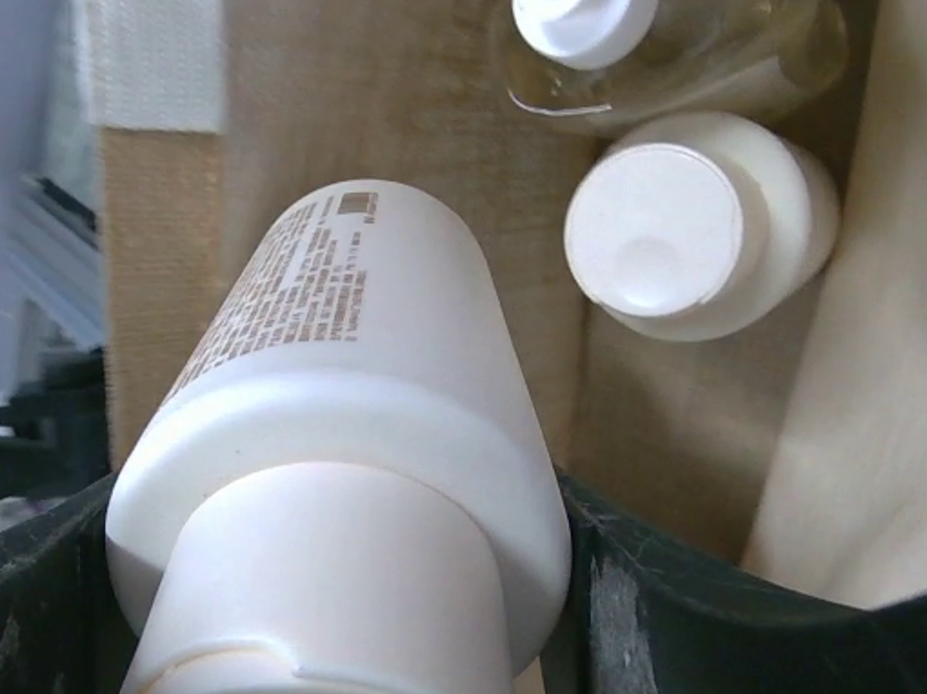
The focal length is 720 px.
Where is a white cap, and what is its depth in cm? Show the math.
Position in the image: (582, 2)
Edge pixels: (513, 9), (657, 9)
Span in pixels = 657 − 513 = 144 px
Real span ≈ 3.3 cm
Distance from the camera = focal length × real span ÷ span in pixels = 720 × 3.3 ÷ 144 = 16.5 cm
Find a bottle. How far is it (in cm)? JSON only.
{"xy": [337, 529], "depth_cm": 8.7}
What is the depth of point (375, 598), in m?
0.081
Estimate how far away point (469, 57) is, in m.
0.241
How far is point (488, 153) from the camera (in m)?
0.274
